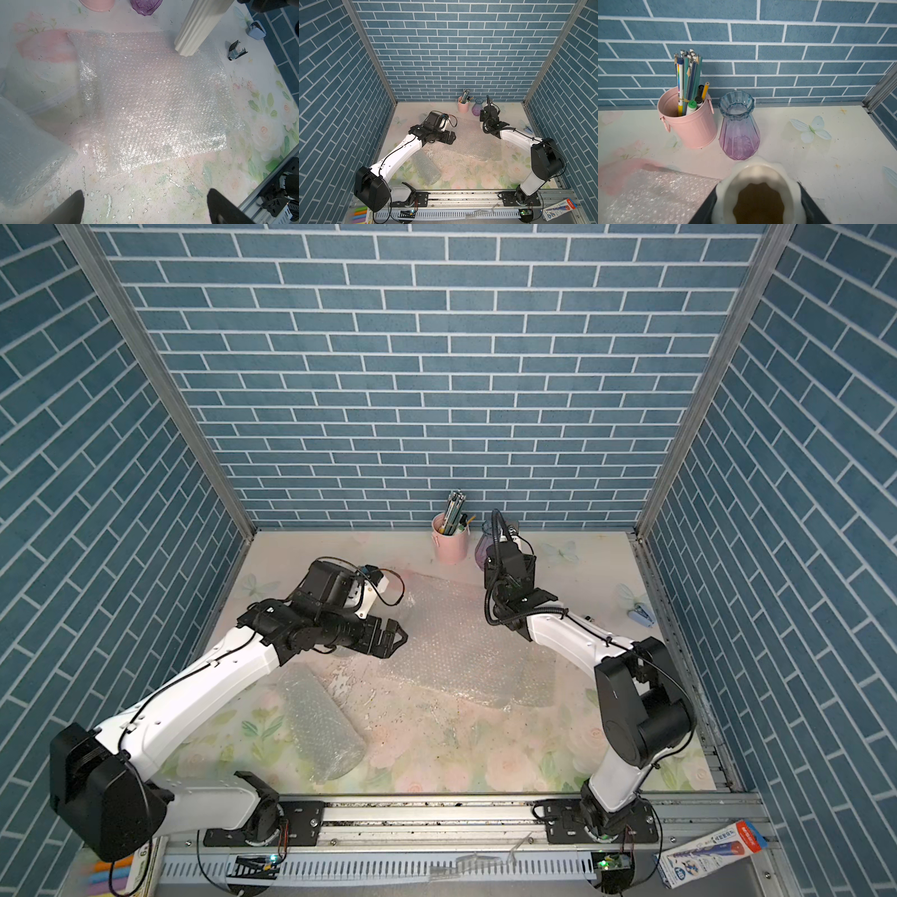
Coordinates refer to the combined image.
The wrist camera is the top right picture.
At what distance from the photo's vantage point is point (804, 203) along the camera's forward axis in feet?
0.226

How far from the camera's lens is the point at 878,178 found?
277mm

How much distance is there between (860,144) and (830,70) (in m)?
0.217

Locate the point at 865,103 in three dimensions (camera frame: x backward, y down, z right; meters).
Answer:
(-0.463, -0.032, 0.457)

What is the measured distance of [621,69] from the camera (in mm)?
363

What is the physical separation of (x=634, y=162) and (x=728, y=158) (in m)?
0.220

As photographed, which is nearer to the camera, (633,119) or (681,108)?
(681,108)

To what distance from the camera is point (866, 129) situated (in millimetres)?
367

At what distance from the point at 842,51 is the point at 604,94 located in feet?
2.337

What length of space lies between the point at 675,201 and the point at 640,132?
8.51 inches

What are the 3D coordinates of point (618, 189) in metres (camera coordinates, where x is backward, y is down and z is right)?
(-0.272, 0.149, -0.267)

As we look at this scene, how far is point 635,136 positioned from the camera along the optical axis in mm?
355

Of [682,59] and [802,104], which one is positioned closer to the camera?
[682,59]

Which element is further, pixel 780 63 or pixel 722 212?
pixel 780 63

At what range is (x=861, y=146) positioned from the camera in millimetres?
330

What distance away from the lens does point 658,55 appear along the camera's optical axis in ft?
1.096

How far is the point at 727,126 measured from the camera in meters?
0.235
